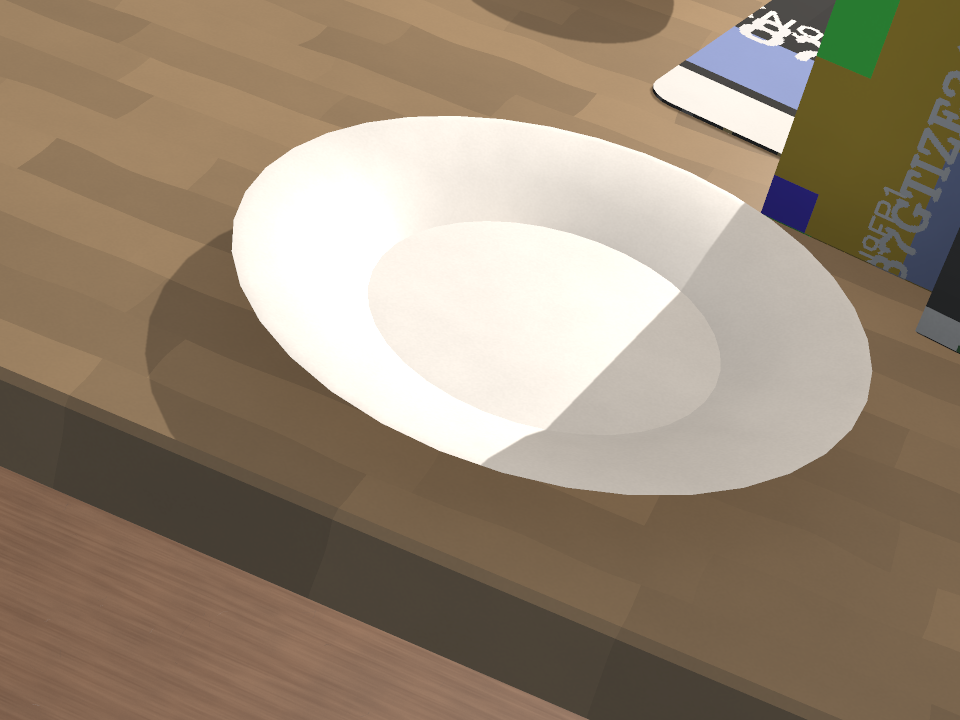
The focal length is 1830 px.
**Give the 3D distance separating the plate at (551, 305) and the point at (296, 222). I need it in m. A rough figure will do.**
0.07 m

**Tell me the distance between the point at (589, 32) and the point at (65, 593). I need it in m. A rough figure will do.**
0.73 m

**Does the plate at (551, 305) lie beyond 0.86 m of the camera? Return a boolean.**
false

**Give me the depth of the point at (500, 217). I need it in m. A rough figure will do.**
0.51 m

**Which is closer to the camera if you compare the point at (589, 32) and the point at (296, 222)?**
the point at (296, 222)

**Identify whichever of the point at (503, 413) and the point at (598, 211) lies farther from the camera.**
the point at (598, 211)

